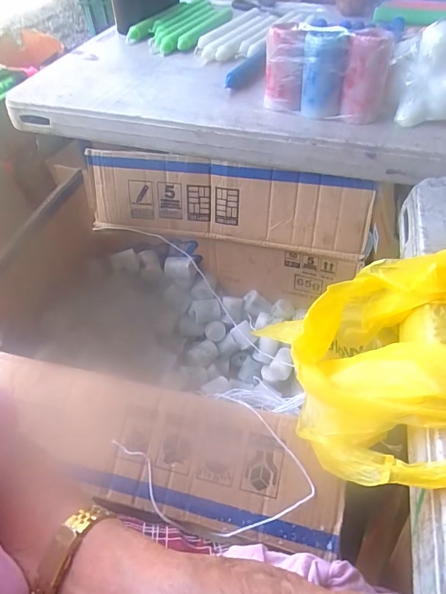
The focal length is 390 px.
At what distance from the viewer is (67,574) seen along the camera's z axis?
189 millimetres

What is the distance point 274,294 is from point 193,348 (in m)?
0.165

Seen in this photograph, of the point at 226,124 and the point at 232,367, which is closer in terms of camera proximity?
the point at 226,124

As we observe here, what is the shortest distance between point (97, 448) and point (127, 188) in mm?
381

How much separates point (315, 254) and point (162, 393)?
298 mm

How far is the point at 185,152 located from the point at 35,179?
3.518 ft

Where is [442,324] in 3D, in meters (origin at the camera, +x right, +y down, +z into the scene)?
(0.161, 0.020, 0.281)

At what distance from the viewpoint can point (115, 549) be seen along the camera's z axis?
185 millimetres

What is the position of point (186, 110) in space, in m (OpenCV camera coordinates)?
(-0.053, -0.270, 0.565)

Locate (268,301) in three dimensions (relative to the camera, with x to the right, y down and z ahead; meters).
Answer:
(0.079, 0.008, 0.666)

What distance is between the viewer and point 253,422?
0.404 m

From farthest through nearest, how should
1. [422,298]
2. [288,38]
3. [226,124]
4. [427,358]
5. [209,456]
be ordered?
[226,124], [288,38], [209,456], [422,298], [427,358]

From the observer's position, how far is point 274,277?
2.085 ft

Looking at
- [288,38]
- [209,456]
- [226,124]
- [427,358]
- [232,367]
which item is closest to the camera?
[427,358]

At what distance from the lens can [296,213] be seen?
554 millimetres

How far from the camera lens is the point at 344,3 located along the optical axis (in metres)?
0.778

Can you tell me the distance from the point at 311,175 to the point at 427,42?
7.44 inches

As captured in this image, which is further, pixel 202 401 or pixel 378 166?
pixel 378 166

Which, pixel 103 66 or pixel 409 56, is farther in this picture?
pixel 103 66

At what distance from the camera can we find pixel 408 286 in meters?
0.298

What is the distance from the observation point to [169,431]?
1.366 ft

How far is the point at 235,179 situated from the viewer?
557 millimetres

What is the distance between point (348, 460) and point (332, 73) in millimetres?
439
